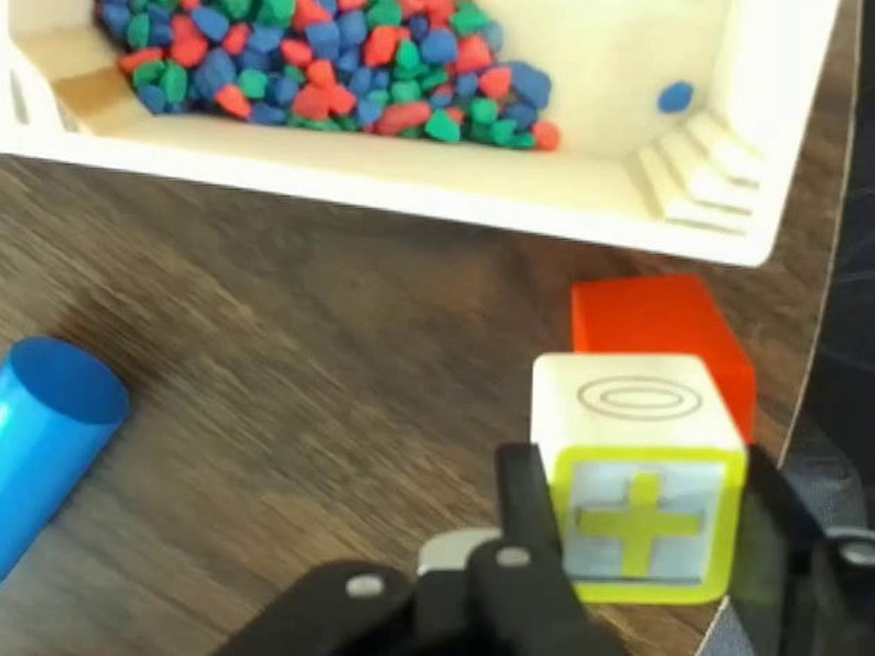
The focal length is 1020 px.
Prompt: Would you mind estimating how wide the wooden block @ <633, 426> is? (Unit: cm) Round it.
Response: 3 centimetres

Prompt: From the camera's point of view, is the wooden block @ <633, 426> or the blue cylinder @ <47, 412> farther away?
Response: the blue cylinder

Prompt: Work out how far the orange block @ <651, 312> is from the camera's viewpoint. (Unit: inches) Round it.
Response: 8 inches

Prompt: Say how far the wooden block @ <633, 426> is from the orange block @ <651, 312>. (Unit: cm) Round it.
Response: 7 centimetres

